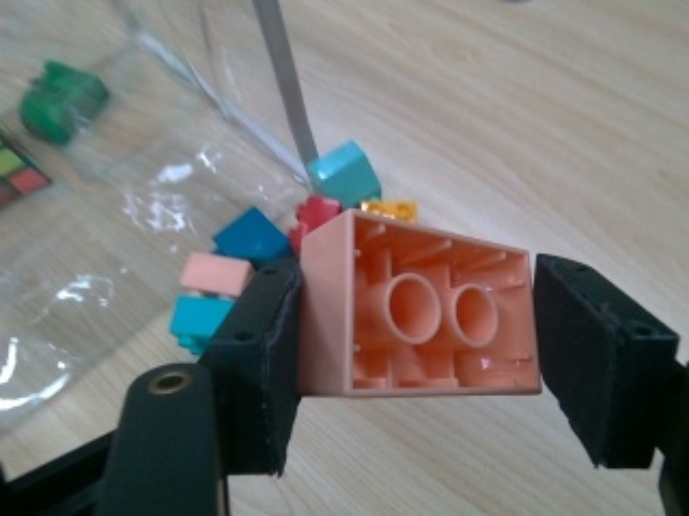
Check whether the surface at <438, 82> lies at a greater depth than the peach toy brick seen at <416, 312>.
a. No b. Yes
b. Yes

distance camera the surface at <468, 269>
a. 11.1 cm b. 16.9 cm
a. 11.1 cm

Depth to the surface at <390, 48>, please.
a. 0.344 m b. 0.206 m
a. 0.344 m

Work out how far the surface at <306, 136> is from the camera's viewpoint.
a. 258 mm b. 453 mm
a. 258 mm

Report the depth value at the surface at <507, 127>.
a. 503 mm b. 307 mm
b. 307 mm

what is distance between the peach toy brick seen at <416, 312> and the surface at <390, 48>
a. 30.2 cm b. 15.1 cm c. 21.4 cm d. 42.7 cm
a. 30.2 cm

